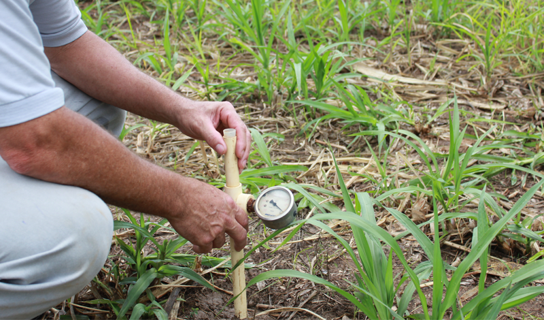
Looking at the metal gauge housing at (276, 207), how wide is it?
0.060 meters
how wide would u say the gauge glass cover at (275, 203) is
0.051 meters
How wide is the gauge bezel at (281, 216), so I know how far to open the claw?
0.060 meters
Estimate, in the real 3D scene, the distance from the gauge bezel at (281, 216) to the gauge glass cover at (275, 203).
0.035 meters
